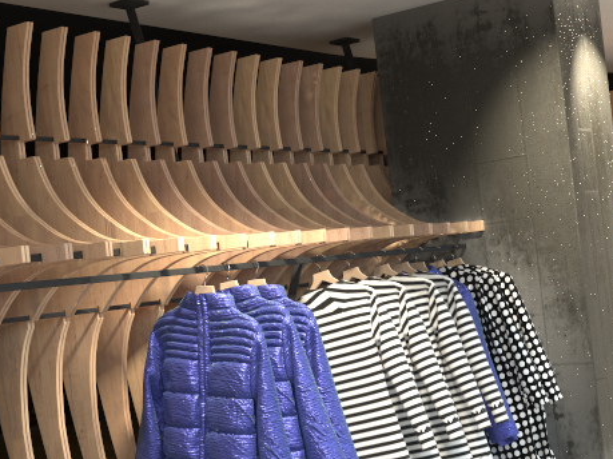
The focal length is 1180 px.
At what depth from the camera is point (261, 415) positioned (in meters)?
4.52

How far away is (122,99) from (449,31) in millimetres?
2009

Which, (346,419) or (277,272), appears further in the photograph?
(277,272)

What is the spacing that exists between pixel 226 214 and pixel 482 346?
1.43 metres

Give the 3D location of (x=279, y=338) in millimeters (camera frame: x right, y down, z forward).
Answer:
(-103, 426, 4631)

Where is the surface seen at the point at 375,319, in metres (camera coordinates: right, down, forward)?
(0.30, 0.39, 5.16)

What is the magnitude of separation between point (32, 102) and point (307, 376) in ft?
17.1

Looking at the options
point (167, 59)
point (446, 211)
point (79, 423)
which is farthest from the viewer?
point (446, 211)

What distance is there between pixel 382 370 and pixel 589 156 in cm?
191

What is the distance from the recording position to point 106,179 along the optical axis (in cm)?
519

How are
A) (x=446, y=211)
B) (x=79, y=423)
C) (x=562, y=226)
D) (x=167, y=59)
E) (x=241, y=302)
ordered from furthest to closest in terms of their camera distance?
1. (x=446, y=211)
2. (x=562, y=226)
3. (x=167, y=59)
4. (x=79, y=423)
5. (x=241, y=302)

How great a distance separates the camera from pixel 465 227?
622 cm

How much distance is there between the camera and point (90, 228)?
477cm

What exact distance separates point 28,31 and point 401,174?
2.48 meters

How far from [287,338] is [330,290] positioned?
706mm

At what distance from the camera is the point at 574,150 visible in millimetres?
6129

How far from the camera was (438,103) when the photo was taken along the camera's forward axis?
6536 mm

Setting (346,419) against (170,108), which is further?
(170,108)

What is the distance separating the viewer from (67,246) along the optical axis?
403cm

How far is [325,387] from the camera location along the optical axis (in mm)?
4746

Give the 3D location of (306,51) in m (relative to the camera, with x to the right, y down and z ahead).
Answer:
(0.00, -1.23, 8.22)

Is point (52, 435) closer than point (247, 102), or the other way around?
point (52, 435)

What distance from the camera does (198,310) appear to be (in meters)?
4.69
